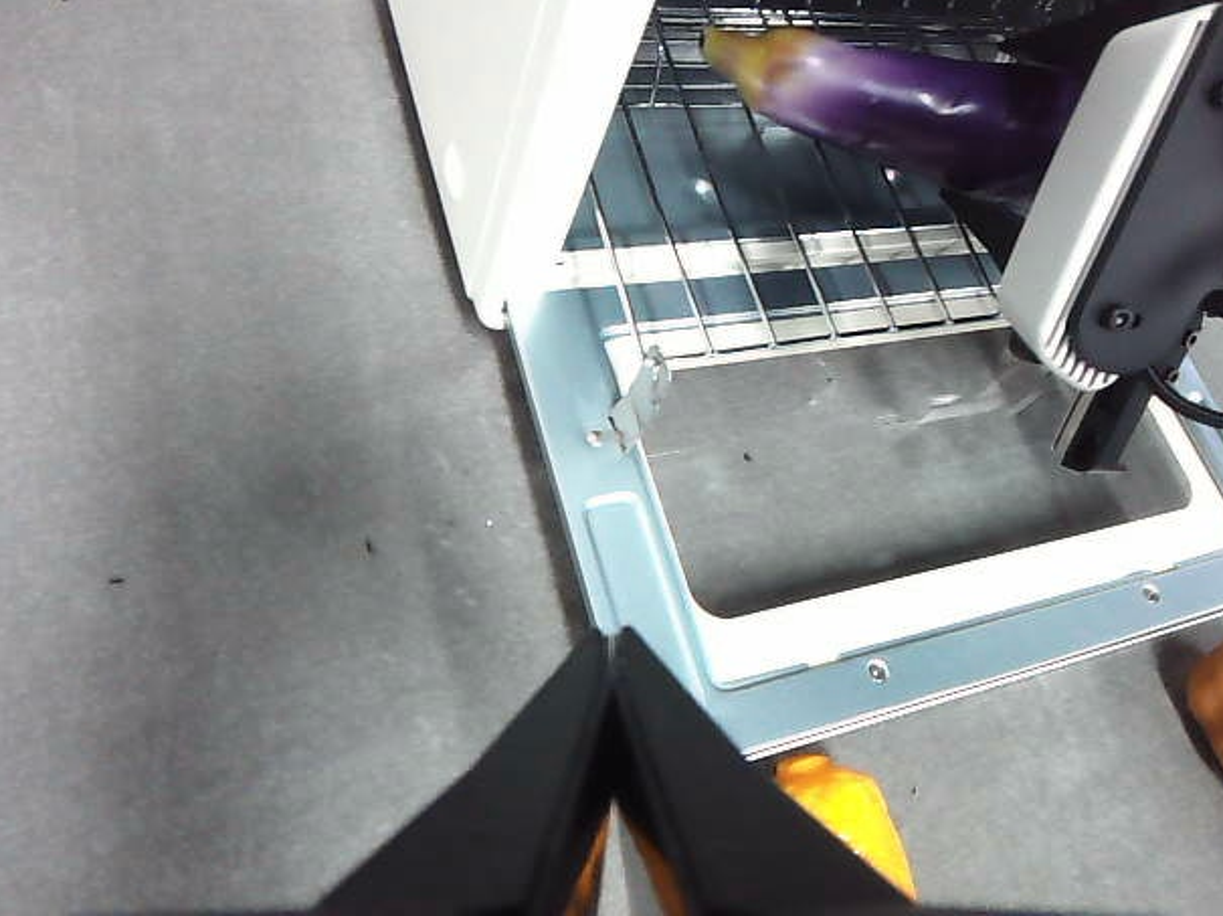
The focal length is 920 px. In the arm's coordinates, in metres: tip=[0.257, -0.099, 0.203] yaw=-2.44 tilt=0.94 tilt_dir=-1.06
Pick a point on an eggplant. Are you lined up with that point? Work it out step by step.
Eggplant: at (902, 98)
Going straight down, the gripper lands at: (464, 848)
Error right in the picture ~ 0.095 m
Error up in the picture ~ 0.182 m
Picture right, in the arm's axes = (cos(yaw), sin(yaw)) = (cos(-2.44), sin(-2.44)) = (-0.764, -0.645)
Picture up, in the arm's axes = (-sin(yaw), cos(yaw)) = (0.645, -0.764)
Move = error right * picture right + error up * picture up = 0.095 * (-0.764, -0.645) + 0.182 * (0.645, -0.764) = (0.045, -0.200) m
New position = tip + move = (0.257, -0.099) + (0.045, -0.200) = (0.302, -0.299) m
Length of the move = sqrt(0.045**2 + (-0.200)**2) = 0.205 m
Lined up (within 0.02 m)? 0.205 >= 0.02, so no
